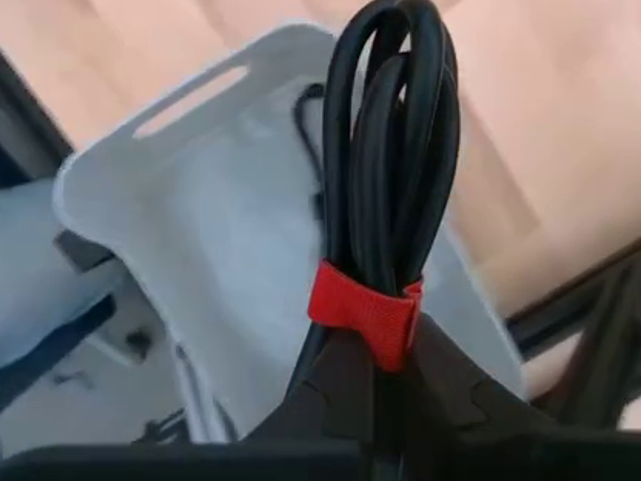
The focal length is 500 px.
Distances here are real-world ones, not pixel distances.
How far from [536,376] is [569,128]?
0.140 metres

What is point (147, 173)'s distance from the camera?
267mm

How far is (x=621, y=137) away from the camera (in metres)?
0.269

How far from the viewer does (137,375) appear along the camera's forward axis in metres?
1.105

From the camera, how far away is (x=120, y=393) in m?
1.109

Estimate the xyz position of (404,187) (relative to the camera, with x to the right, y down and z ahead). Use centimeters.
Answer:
(1.6, -1.0, 9.5)

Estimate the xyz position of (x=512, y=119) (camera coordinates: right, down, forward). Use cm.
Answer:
(10.4, -6.6, 27.1)

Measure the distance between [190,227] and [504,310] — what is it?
18.9cm

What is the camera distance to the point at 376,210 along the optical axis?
9.3 centimetres

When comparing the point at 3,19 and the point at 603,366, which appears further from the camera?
the point at 3,19

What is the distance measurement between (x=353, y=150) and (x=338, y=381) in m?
0.043

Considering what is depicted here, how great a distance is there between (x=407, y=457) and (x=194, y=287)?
212mm

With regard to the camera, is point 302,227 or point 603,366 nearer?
point 603,366

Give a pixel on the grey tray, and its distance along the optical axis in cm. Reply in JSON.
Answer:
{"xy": [224, 279], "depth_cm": 29.3}

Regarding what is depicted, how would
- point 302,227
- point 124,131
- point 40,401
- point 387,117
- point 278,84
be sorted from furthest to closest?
point 40,401 > point 302,227 > point 278,84 > point 124,131 > point 387,117

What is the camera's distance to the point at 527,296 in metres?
0.289

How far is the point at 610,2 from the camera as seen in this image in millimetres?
256

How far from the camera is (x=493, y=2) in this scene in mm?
260

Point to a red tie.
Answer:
[365,315]
